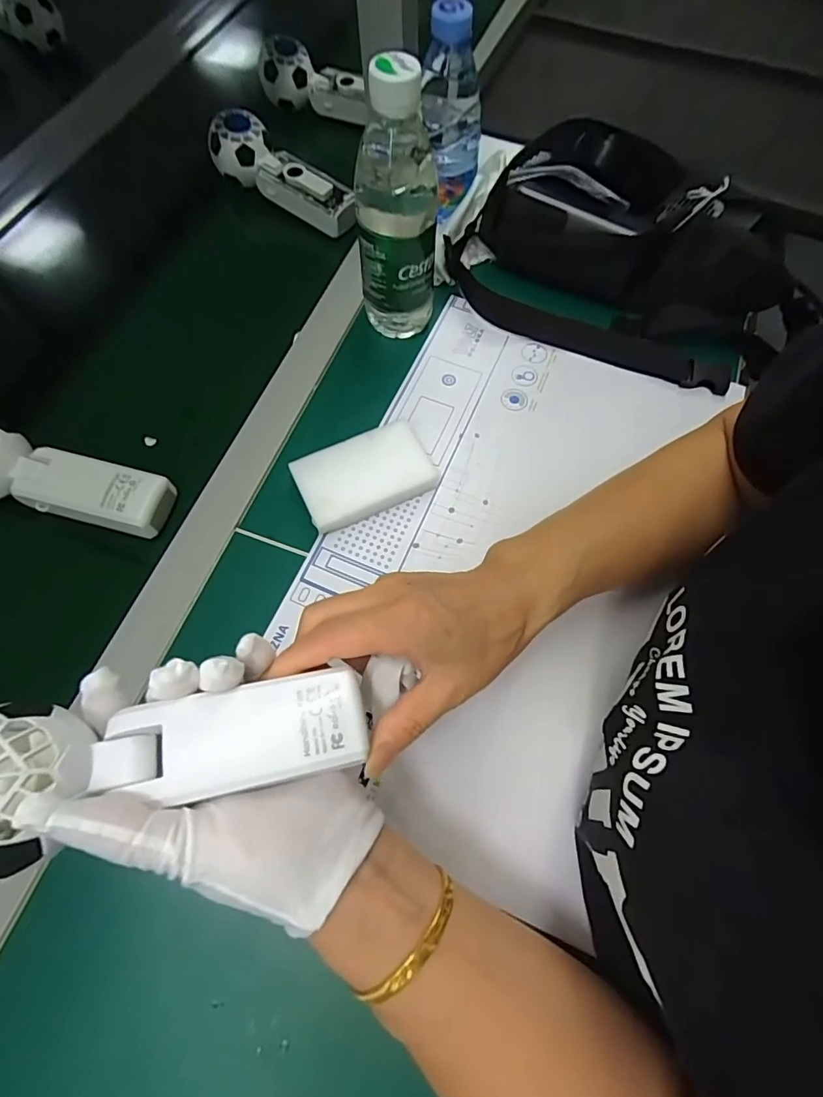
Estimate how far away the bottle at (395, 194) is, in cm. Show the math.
Opposite edges: (395, 50), (395, 339)
Real span ≈ 21.9 cm
Span in the image = 339 − 50 = 289 px
Focal length ≈ 490 px
Distance from the camera = focal length × real span / span in the image = 490 × 21.9 / 289 = 37.1 cm
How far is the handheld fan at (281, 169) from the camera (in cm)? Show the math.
Opposite edges: (210, 123), (348, 231)
Real span ≈ 17.9 cm
Span in the image = √((348 − 210)² + (231 − 123)²) = 175 px
Distance from the camera = focal length × real span / span in the image = 490 × 17.9 / 175 = 50.1 cm
